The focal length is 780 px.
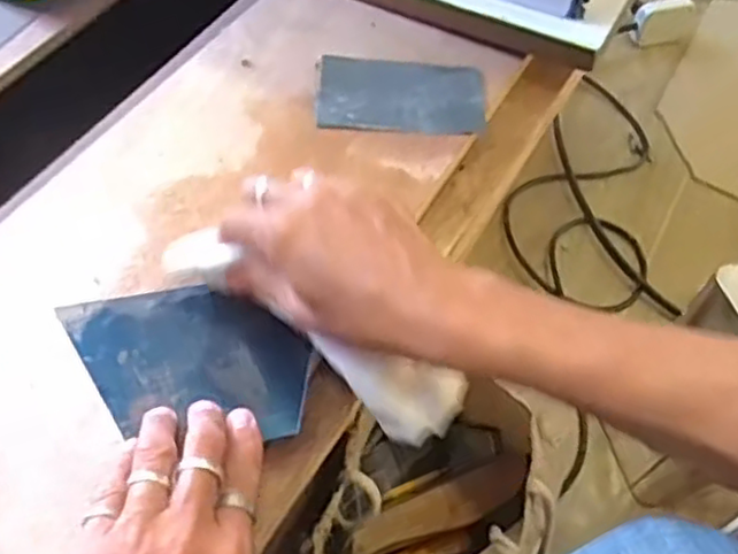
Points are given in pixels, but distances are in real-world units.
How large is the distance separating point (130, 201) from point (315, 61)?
0.576 ft

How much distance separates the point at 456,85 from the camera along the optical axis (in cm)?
55.8

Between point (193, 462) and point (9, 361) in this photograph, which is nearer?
point (193, 462)

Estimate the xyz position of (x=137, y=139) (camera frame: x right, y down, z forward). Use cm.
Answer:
(-15.0, -8.9, 50.8)

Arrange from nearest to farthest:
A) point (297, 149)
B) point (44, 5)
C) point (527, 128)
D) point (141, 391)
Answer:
1. point (141, 391)
2. point (297, 149)
3. point (527, 128)
4. point (44, 5)

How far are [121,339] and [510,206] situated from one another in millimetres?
573

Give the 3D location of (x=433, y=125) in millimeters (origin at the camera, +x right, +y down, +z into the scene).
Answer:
(44, -103, 535)

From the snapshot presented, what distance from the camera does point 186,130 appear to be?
51.6 cm

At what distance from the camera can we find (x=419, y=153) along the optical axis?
516 millimetres

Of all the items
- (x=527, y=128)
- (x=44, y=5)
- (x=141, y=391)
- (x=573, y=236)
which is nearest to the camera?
(x=141, y=391)

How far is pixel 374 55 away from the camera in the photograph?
57.6 cm

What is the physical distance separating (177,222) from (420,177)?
15.5cm

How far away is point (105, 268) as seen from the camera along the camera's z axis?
44.6 cm

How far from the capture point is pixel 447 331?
340 mm

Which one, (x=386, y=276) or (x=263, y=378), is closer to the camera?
(x=386, y=276)

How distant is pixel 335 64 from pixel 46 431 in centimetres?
31.7

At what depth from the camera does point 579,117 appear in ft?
3.278

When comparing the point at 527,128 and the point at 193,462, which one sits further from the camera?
the point at 527,128

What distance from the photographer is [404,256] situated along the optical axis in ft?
1.184

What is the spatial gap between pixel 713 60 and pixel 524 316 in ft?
3.407

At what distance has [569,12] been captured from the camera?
55.8cm

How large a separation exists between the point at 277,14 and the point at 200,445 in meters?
0.377

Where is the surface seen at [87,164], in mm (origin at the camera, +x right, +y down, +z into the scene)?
(-177, -71, 492)
